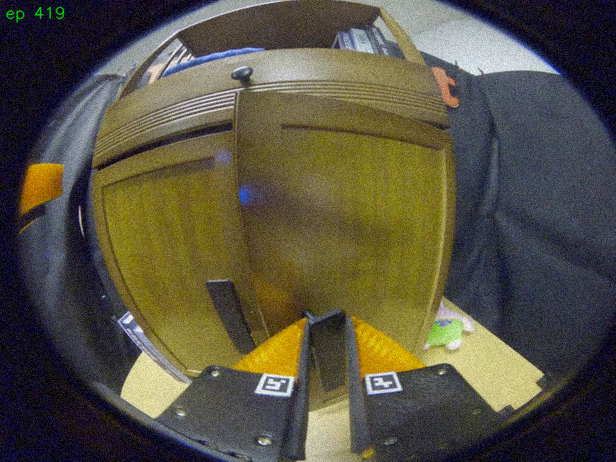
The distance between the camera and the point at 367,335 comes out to 10.5 cm.
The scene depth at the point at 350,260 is 14.9 cm.
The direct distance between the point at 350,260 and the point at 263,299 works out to 7.2 cm.
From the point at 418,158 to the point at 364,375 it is 17.7 cm.
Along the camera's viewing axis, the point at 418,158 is 14.6 cm out.
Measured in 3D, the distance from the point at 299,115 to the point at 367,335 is 16.1 cm.
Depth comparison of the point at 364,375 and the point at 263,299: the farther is the point at 263,299.
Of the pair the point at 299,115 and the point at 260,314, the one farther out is the point at 260,314.
